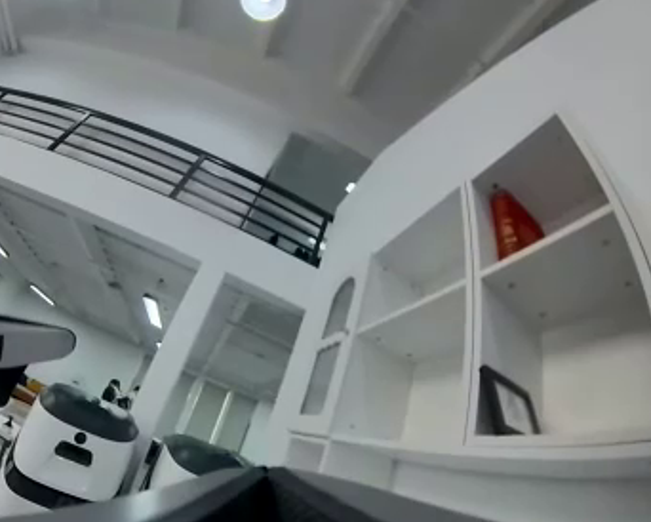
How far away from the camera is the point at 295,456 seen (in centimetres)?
82.2

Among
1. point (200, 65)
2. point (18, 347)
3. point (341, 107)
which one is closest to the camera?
point (18, 347)

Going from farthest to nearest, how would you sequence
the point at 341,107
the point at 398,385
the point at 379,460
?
the point at 341,107, the point at 398,385, the point at 379,460

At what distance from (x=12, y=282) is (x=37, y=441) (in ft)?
23.379

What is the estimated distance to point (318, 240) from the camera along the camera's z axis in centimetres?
324.8

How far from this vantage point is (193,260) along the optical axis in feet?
7.643

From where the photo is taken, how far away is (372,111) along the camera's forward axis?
15.842 ft

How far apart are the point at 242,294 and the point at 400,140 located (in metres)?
2.034

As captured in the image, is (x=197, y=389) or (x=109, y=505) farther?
(x=197, y=389)

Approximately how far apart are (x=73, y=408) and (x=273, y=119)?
14.510 feet

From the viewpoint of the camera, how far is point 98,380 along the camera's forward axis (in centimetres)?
467.2

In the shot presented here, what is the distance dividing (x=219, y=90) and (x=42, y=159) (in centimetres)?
274.7

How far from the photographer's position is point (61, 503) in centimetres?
57.6

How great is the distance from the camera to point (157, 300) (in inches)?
127.31

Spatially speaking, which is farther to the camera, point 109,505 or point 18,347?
point 18,347

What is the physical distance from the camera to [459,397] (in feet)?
2.261

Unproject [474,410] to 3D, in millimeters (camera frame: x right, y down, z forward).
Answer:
(237, 215, 383)

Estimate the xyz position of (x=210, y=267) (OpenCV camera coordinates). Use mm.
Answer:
(-967, 33, 2302)

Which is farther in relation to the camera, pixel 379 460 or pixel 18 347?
pixel 379 460

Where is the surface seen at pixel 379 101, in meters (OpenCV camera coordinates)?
(0.943, -2.658, 4.719)

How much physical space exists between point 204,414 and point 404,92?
7391 mm

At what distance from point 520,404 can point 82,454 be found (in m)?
1.493

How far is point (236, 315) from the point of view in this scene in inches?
124.80
